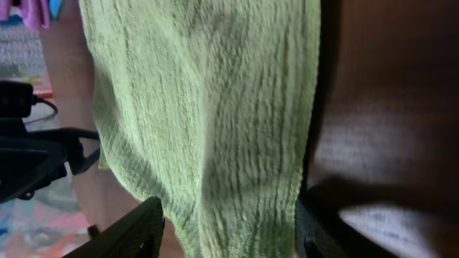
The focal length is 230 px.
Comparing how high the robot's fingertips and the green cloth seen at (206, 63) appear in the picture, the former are lower.
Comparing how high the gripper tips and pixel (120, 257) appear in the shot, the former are higher.
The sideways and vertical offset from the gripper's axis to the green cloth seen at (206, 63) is 10 millimetres left and 54 millimetres up.
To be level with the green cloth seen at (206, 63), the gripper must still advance 37 millimetres.
